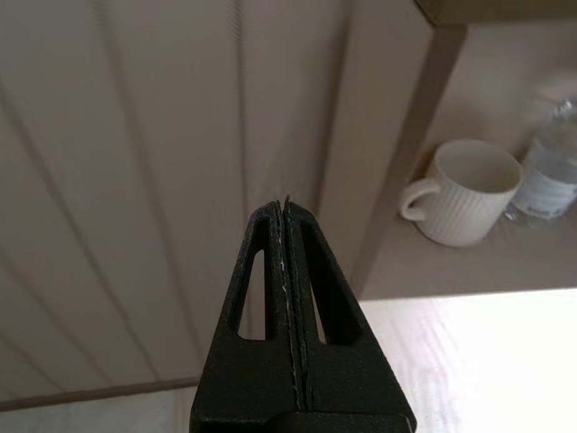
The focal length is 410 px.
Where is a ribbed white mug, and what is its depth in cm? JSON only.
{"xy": [454, 202], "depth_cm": 45.0}
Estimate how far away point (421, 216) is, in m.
0.495
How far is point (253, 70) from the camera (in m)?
0.435
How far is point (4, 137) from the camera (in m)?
0.475
